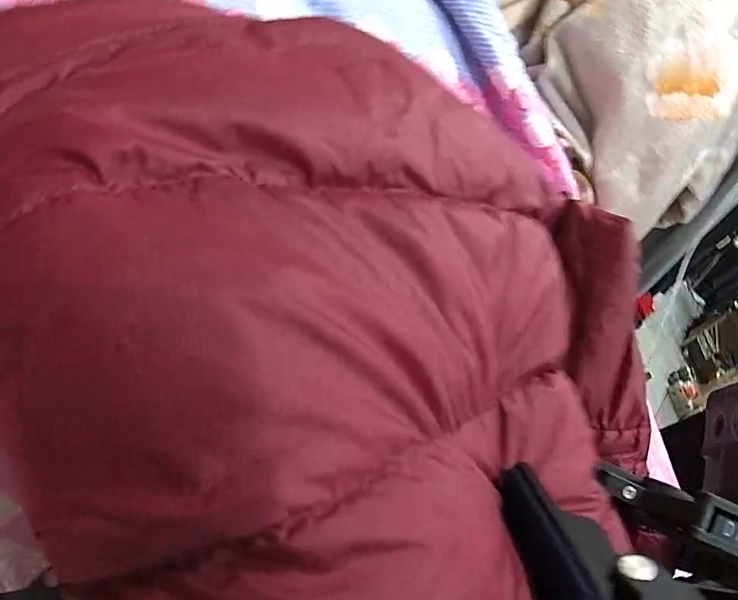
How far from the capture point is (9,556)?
9.4 centimetres

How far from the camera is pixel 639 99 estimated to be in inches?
18.78

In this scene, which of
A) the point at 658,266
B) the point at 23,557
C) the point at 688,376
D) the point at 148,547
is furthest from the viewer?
the point at 688,376

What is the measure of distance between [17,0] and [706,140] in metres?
0.690

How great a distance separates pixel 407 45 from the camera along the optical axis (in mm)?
426

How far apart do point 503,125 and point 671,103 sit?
0.223 meters

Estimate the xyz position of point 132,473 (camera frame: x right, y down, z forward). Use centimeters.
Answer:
(-3.2, 2.3, 5.7)

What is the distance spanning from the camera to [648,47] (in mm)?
462

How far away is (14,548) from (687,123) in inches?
26.82

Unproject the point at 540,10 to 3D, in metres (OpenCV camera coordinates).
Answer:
(0.239, -0.408, 0.560)

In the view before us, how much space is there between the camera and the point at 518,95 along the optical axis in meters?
0.475

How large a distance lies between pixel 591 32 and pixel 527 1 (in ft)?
0.331

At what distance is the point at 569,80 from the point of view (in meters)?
0.533

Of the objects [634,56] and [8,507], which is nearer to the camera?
[8,507]

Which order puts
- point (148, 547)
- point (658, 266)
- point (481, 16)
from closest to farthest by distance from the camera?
point (148, 547)
point (481, 16)
point (658, 266)

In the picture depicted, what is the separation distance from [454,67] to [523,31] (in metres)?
0.209

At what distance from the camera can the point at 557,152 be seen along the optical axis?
0.498m

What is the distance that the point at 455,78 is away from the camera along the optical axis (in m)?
0.470

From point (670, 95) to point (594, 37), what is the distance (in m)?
0.118

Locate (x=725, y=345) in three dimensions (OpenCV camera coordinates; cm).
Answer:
(326.4, 32.3, 353.6)

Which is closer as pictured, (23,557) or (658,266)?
(23,557)

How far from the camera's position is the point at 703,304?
4.668m
